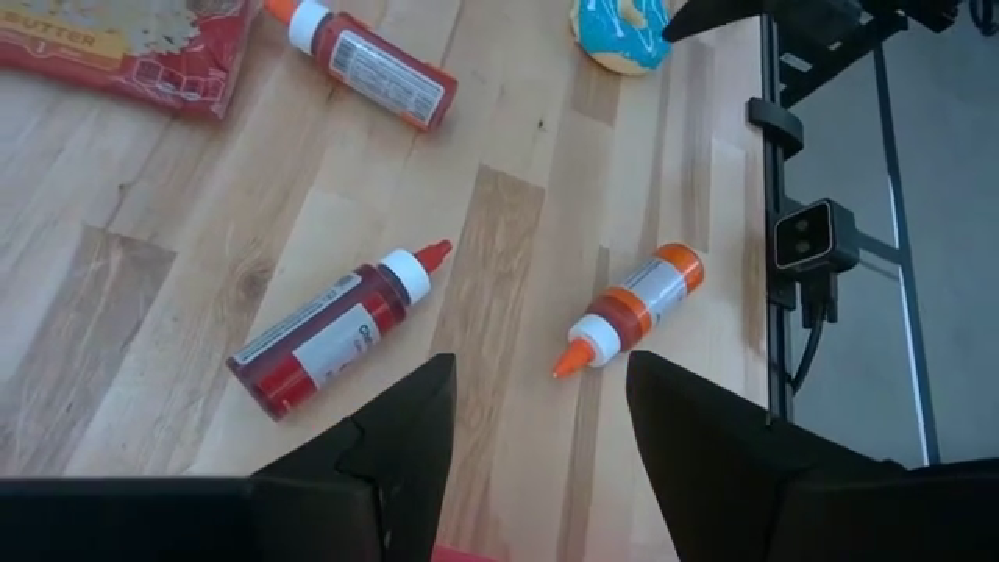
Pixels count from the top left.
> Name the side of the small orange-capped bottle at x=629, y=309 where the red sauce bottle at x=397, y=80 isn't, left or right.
Right
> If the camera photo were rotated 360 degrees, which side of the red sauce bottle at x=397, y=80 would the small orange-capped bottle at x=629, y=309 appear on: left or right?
Right
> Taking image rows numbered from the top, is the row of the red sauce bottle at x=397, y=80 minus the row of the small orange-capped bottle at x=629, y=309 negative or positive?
Negative
